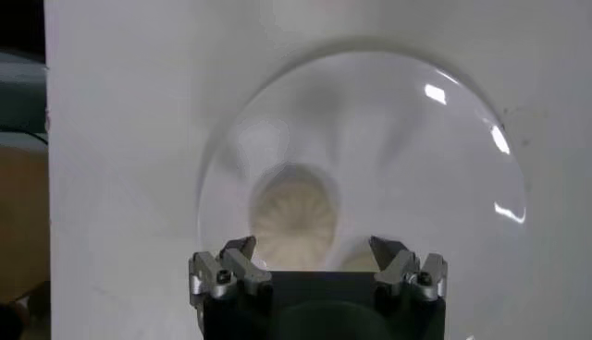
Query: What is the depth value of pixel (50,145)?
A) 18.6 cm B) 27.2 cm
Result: B
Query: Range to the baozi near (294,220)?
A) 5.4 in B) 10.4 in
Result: B
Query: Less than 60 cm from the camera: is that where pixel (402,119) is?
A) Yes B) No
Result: A
